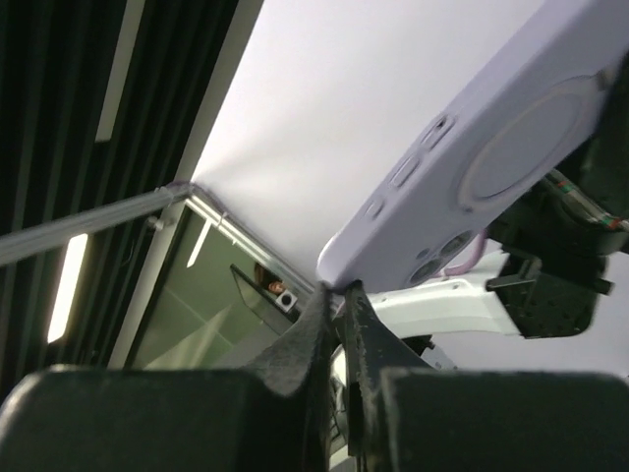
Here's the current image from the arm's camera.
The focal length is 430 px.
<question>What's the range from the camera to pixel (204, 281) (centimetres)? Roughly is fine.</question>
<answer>344 cm</answer>
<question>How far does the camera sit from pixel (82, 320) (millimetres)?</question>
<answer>3344 mm</answer>
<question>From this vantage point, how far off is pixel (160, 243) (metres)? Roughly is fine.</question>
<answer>3.36 m</answer>
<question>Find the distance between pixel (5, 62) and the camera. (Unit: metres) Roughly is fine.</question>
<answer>1.78 m</answer>
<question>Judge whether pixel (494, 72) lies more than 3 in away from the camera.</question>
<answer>Yes</answer>
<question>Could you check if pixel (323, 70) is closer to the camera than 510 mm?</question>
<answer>No</answer>
